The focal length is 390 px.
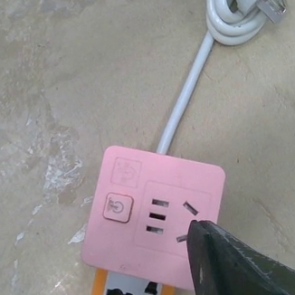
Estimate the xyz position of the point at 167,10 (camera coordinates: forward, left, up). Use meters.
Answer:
(0.297, -0.015, 0.102)

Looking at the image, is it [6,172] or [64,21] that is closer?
[6,172]

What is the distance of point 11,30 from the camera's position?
0.975ft

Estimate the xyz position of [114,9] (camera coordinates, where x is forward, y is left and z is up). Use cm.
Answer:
(29.8, 2.6, 10.5)

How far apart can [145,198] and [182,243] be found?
0.087ft

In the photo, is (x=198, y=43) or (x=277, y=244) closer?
(x=277, y=244)

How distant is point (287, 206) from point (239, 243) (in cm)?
16.4

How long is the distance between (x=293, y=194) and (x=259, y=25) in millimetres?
118

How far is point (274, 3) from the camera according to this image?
0.266 metres

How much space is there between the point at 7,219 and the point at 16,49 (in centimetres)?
12.9

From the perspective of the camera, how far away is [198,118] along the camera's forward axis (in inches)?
11.10

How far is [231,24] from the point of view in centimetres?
27.5

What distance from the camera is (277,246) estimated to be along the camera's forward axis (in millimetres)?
265

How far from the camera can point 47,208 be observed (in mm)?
272

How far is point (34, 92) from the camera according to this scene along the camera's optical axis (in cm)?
28.8

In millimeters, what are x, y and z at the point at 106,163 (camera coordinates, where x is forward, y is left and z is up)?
(186, 20, -8)

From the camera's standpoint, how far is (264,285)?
0.087 metres

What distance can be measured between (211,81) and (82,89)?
0.307ft

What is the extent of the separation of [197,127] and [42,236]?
0.135m

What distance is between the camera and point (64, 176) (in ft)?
0.905
